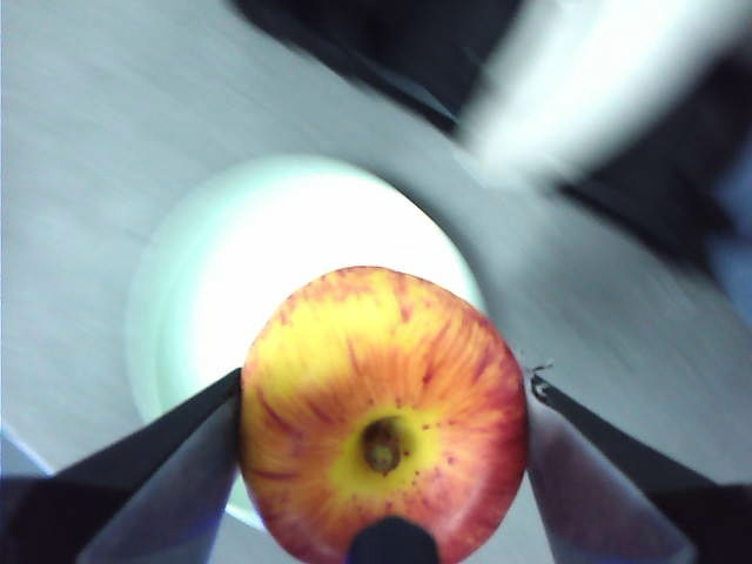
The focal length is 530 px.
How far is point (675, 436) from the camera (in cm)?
28.1
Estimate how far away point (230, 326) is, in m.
0.33
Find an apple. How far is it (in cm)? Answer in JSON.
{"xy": [383, 411], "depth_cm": 10.6}
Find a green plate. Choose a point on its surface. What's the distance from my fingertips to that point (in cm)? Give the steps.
Where the fingertips would meet: pixel (384, 382), depth ≈ 13.4 cm
Green plate: pixel (295, 270), depth ≈ 33.0 cm
Ahead = object depth − fingertip depth = 33.0 − 13.4 = 19.6 cm
Right of the fingertips ≈ -5.6 cm
Down from the fingertips ≈ -3.2 cm
Total distance = √(ahead² + right² + down²) = √(19.6² + (-5.6)² + (-3.2)²) = 20.6 cm
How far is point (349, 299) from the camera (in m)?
0.11
